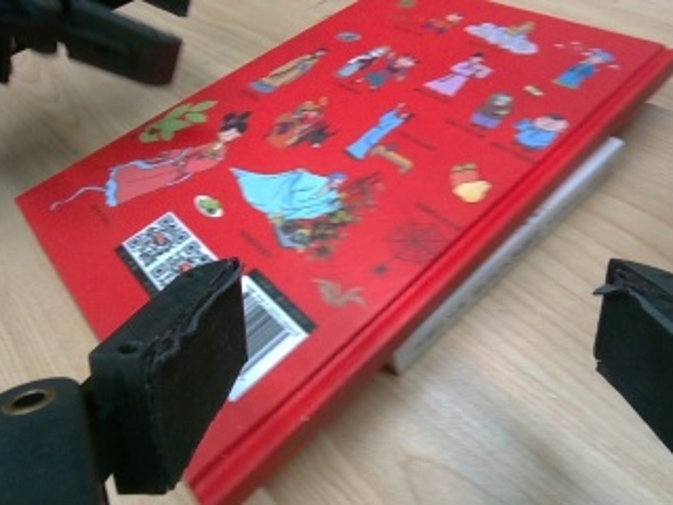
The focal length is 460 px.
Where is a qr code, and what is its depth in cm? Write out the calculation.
Location: (165, 249)
Endpoints: (135, 273), (192, 234)
Apparent size = √((192 − 135)² + (273 − 234)²) = 69 px
Actual size ≈ 2.4 cm
Depth = focal length × actual size ÷ apparent size = 460 × 2.4 ÷ 69 = 16.0 cm
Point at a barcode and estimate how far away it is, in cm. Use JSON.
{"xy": [276, 333], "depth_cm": 14.2}
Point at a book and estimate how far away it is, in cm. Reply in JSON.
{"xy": [581, 184], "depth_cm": 17.7}
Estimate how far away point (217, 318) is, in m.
0.081
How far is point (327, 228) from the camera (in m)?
0.164
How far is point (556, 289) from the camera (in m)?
0.164
